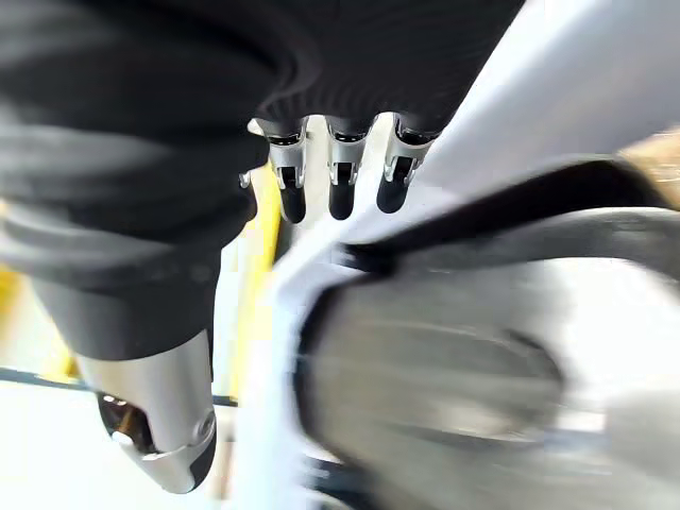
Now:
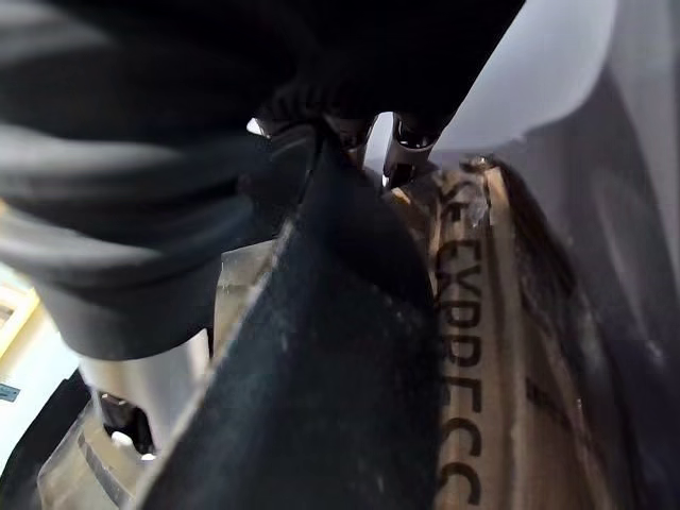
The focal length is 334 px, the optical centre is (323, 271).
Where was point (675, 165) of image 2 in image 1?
out of view
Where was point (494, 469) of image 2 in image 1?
out of view
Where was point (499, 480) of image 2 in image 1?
out of view
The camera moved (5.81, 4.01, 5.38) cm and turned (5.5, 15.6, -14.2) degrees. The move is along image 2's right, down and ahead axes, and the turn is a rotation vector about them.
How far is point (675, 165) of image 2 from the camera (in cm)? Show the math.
Same point in image 1: out of view, so can't triangulate
Estimated depth ≈ 10.2 cm
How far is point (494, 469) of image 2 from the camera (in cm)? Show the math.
Same point in image 1: out of view, so can't triangulate
Estimated depth ≈ 6.5 cm
